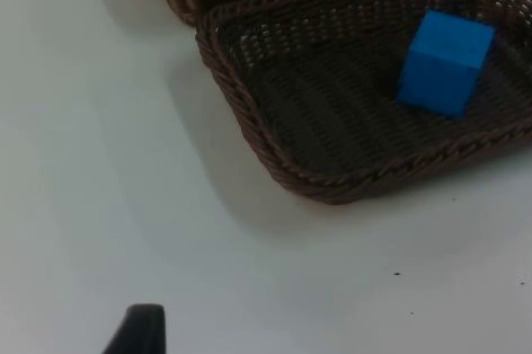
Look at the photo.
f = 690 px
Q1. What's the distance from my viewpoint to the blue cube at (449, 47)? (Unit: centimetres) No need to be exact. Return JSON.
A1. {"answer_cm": 49}

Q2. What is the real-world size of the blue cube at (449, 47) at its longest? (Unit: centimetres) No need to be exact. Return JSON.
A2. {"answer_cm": 7}

